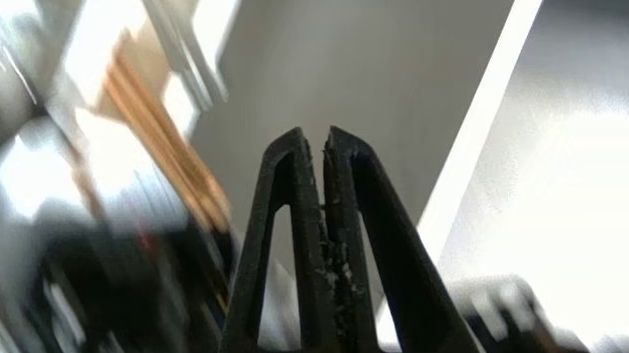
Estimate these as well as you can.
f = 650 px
Input: I want to know how far the point at (x=281, y=74) is from the camera. Use mm. Leave out the unit.
Output: 425
Input: Estimate the camera's range to the point at (x=316, y=25). Use mm. Leave out the unit.
Output: 405
Input: Along the viewing direction, how far away is the point at (x=378, y=111)? Use mm. Leave out the unit.
Output: 345
Input: i need the depth for the point at (x=353, y=50)
Use mm. Leave out the unit.
Output: 372
Input: distance camera the point at (x=397, y=22)
Use mm. Leave out the unit.
Output: 347
Input: Any idea how far the point at (x=363, y=115) is from the point at (x=281, y=74)? Use mm. Leave out the unit.
Output: 91
Input: The point at (x=281, y=20) further away than the point at (x=363, y=115)? True or false?
Output: True
Input: I'd like to know the distance between the point at (x=353, y=50) and the point at (x=378, y=111). Use mm. Leave out the unit.
Output: 48
